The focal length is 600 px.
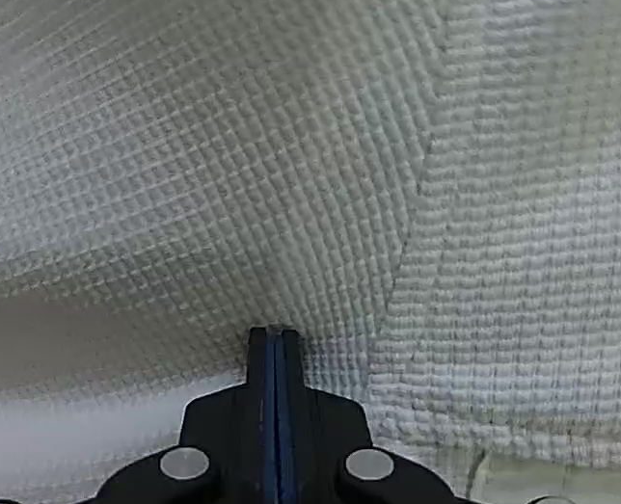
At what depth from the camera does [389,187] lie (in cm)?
10.0

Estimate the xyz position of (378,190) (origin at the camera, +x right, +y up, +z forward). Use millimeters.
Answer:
(12, 10, 101)

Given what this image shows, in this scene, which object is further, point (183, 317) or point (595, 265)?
point (183, 317)

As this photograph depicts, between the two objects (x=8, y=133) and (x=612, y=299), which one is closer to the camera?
(x=612, y=299)

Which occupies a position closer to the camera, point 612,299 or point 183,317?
point 612,299

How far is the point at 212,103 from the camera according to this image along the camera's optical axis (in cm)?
10.3

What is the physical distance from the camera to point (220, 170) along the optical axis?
10.4cm

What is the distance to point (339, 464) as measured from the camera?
3.05 inches

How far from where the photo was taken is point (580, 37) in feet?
0.29

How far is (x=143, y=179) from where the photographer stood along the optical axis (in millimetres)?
106

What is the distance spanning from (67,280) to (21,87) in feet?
0.14

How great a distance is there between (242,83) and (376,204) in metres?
0.03

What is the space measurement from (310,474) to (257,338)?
34 millimetres

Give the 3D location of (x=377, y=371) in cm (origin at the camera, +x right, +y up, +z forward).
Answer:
(1.2, -2.2, 10.7)

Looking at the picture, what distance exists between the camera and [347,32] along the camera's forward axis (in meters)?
0.10

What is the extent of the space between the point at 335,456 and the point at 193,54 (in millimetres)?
73

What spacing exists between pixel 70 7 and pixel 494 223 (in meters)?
0.09

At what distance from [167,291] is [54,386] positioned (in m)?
0.04

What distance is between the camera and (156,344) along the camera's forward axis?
113 millimetres

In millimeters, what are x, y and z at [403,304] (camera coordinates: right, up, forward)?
(16, -9, 104)

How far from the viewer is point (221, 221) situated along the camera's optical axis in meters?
0.11
